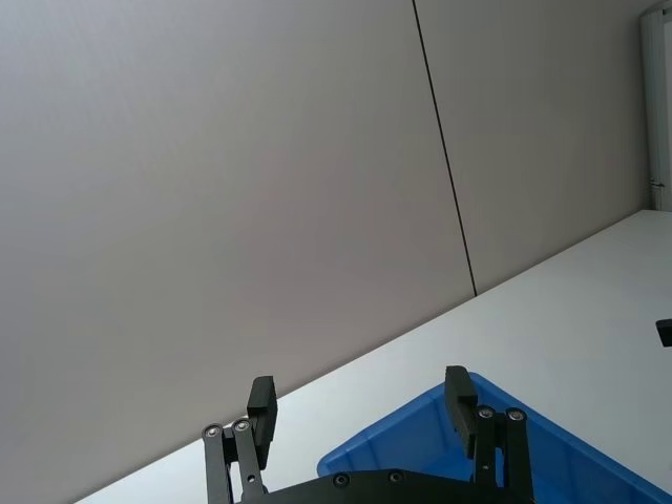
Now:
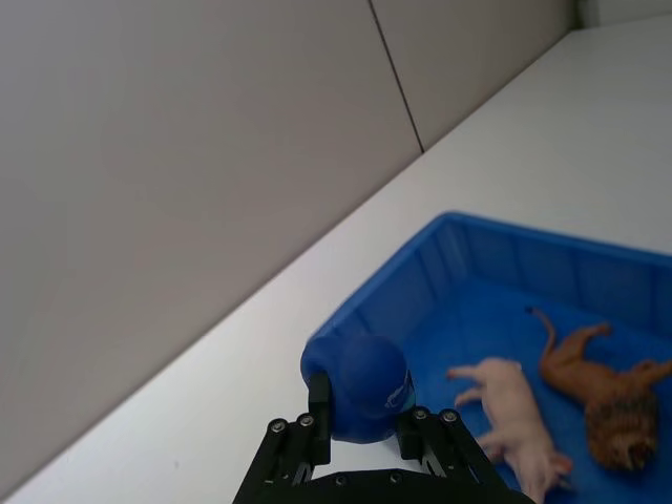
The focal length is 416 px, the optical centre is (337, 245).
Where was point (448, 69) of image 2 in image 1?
[512, 227]
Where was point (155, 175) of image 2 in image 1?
[239, 275]
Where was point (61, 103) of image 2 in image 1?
[188, 211]
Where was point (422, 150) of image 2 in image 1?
[475, 293]
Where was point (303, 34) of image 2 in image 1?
[386, 184]
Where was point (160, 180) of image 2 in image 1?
[242, 279]
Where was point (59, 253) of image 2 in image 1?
[150, 321]
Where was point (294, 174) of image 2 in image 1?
[352, 294]
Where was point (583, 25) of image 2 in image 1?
[654, 207]
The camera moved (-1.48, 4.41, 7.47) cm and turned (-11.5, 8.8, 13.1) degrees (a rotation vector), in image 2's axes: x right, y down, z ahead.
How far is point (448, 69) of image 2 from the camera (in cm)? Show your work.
Same point in image 1: (512, 227)
Lens distortion: small
With the camera's turn undone = (512, 227) rotated by (11.5, -8.8, -13.1) degrees = (428, 113)
Disparity in y = 113 - 69 = 44 px
Pixels from centre = 113 - 245 = -132 px
Depth = (focal length · move down - pixels from centre · move ahead) / disparity = (416 · 4.41 - (-132) · 7.47) / 44 = (1834.56 - (-986.04)) / 44 = 2820.6 / 44 = 64.1 cm
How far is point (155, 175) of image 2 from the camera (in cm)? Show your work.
Same point in image 1: (239, 275)
Lens distortion: small
With the camera's turn undone = (239, 275) rotated by (11.5, -8.8, -13.1) degrees = (169, 221)
Disparity in y = 221 - 175 = 46 px
Pixels from centre = 221 - 245 = -24 px
Depth = (focal length · move down - pixels from centre · move ahead) / disparity = (416 · 4.41 - (-24) · 7.47) / 46 = (1834.56 - (-179.28)) / 46 = 2013.84 / 46 = 43.8 cm
